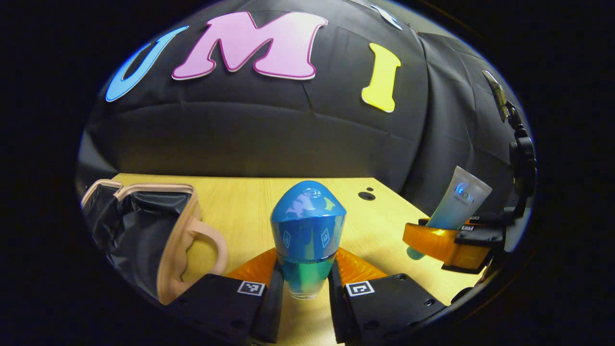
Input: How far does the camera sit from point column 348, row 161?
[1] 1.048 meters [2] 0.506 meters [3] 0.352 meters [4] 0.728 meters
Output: 2
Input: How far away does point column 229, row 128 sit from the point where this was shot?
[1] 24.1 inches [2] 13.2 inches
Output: 2
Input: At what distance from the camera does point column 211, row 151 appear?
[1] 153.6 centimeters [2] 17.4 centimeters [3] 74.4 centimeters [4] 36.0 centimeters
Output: 4
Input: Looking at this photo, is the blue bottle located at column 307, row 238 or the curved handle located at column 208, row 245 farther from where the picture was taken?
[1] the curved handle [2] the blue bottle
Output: 1
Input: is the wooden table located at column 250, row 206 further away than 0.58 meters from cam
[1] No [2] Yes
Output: 1
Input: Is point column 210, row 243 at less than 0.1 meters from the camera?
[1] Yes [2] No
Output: 2
